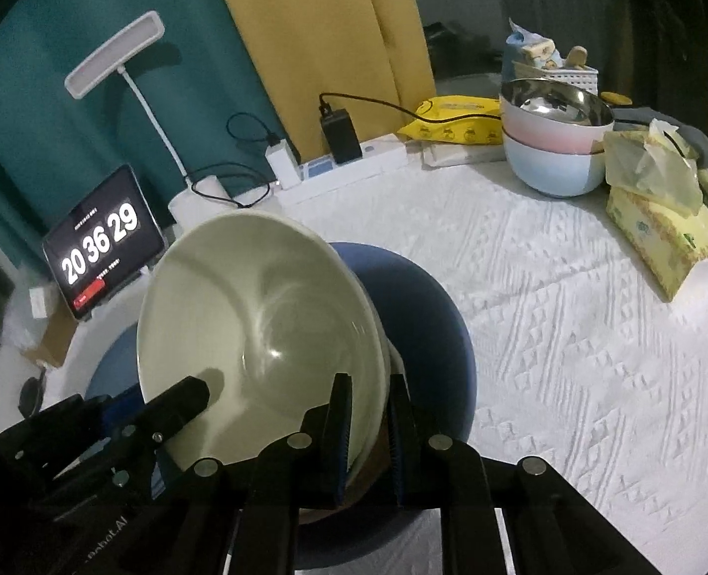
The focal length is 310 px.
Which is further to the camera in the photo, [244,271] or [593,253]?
[593,253]

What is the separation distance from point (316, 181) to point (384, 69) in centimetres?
18.3

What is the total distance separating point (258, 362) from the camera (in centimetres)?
16.3

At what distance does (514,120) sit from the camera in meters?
0.213

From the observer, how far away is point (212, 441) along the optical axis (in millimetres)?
139

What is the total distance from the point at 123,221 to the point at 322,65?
39.2 centimetres

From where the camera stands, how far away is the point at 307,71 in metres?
0.326

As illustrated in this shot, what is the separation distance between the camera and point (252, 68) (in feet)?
1.091

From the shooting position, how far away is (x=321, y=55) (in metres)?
0.310

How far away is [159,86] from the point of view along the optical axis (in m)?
0.306

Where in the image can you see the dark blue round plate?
[421, 315]

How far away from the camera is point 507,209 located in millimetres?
269

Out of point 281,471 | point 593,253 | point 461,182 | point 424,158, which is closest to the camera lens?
point 281,471

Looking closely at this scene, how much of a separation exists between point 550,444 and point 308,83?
1.482ft

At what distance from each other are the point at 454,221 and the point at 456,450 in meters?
0.250

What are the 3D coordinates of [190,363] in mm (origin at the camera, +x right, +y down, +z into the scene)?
(-88, 39, 144)

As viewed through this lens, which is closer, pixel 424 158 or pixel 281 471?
pixel 281 471

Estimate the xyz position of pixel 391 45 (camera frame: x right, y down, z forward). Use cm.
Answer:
(4.4, -31.6, 30.6)
